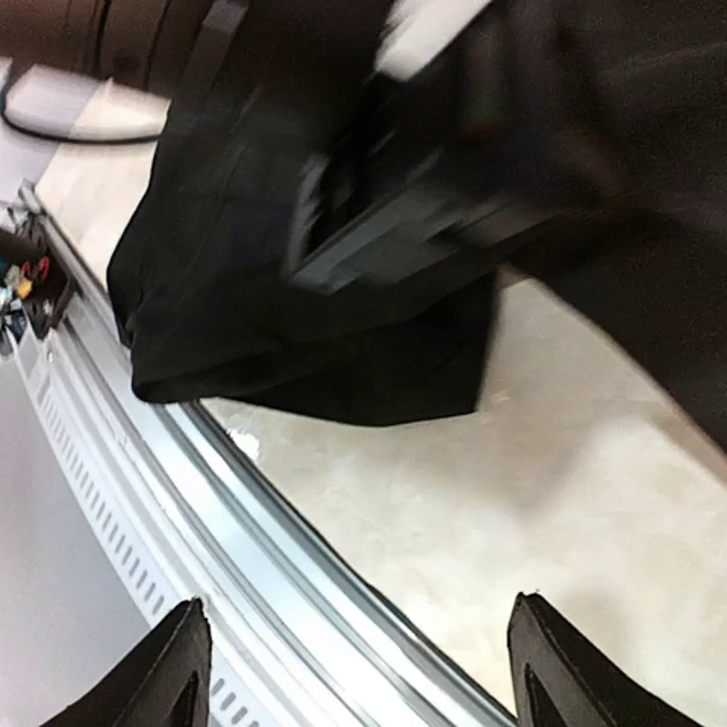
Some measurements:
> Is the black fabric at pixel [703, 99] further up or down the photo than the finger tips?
up
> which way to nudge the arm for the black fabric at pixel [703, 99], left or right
right
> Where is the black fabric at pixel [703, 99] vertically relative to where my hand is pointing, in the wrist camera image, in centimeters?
up 12.4 centimetres
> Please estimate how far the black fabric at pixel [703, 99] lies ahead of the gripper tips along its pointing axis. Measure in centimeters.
16.4 centimetres
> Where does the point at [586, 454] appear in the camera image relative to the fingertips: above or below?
above
